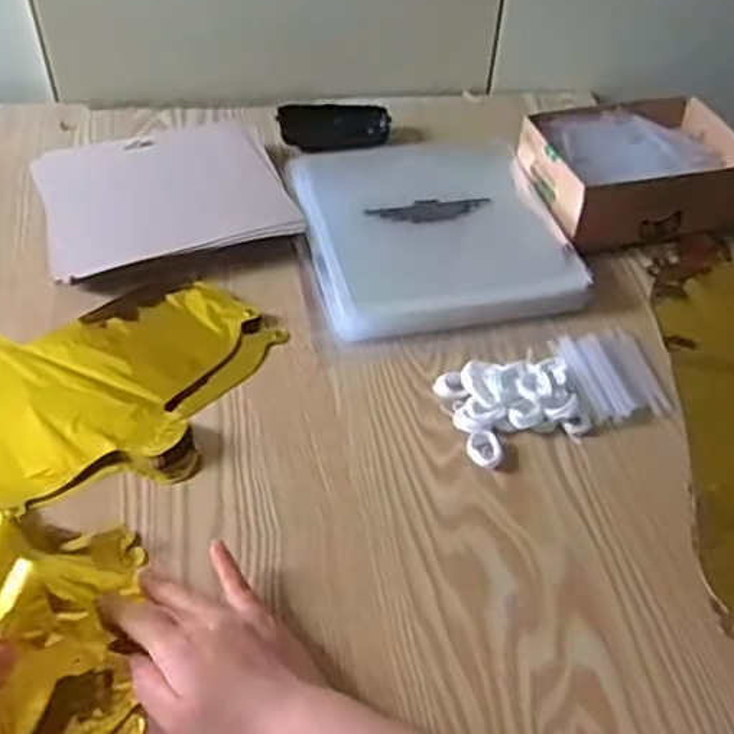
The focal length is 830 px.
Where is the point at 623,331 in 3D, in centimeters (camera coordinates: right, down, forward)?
(21.3, -2.8, 68.6)

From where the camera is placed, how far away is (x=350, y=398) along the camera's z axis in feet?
2.048

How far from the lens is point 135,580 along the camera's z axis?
0.501 meters

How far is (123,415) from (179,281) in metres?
0.153

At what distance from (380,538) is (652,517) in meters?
0.190

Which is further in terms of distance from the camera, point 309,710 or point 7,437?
point 7,437

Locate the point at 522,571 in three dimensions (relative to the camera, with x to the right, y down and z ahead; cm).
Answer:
(10.0, 13.2, 52.6)

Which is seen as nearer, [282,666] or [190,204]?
[282,666]

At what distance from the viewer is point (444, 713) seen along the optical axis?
1.506 feet

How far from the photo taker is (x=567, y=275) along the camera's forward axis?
69.5cm

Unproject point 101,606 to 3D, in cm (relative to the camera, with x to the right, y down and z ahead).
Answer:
(-15.5, 14.1, 48.6)

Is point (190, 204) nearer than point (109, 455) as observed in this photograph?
No

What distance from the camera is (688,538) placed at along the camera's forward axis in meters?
0.555

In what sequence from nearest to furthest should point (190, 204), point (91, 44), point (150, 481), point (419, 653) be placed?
point (419, 653), point (150, 481), point (190, 204), point (91, 44)

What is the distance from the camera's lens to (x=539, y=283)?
2.268ft

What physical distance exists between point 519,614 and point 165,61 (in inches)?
26.86

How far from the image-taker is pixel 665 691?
1.570 ft

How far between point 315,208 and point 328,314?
10.9cm

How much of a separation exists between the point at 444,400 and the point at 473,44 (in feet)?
1.641

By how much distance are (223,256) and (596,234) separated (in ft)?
1.101

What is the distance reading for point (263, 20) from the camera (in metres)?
0.906

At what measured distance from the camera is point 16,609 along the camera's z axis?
43.8 centimetres

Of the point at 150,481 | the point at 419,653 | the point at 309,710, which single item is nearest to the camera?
the point at 309,710
